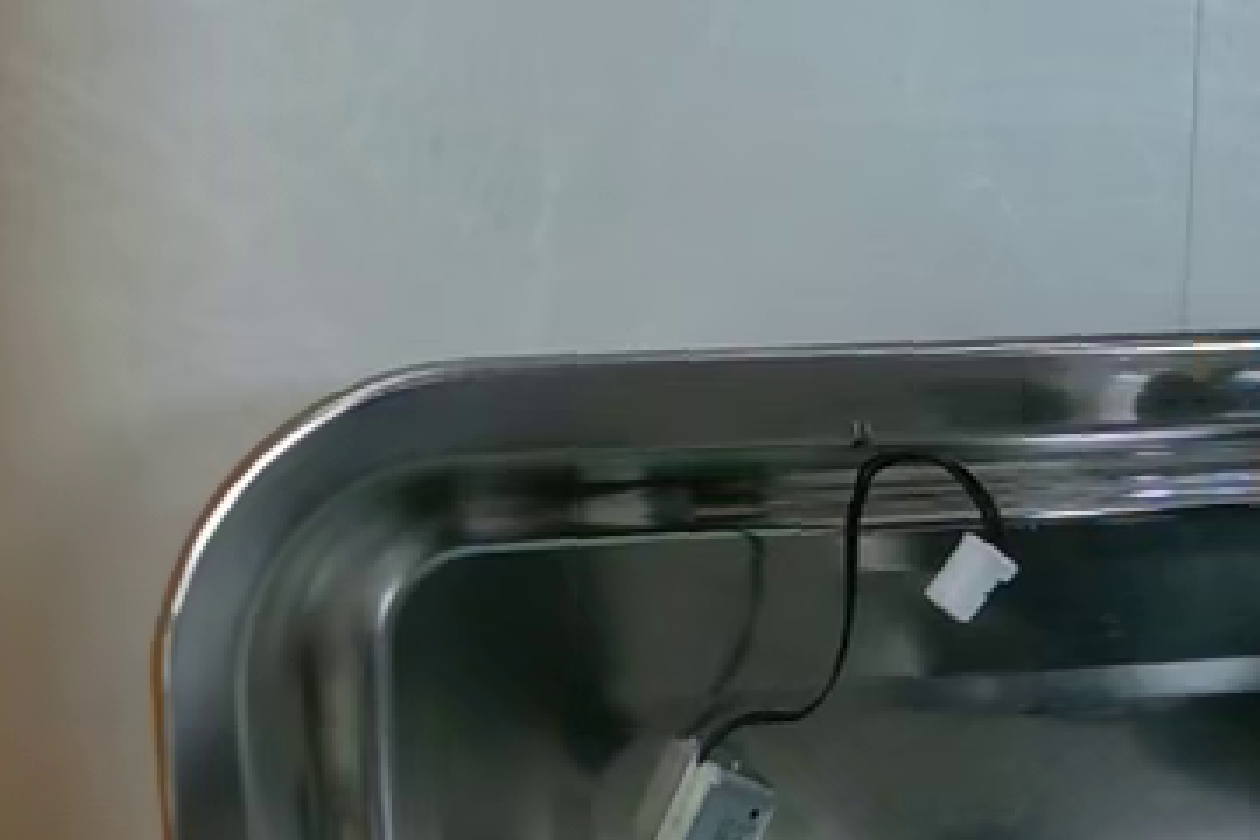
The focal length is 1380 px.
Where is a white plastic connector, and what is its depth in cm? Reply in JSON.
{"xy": [974, 568], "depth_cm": 20.2}
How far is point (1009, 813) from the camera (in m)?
0.210
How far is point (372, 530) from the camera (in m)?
0.185
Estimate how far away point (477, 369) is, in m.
0.162
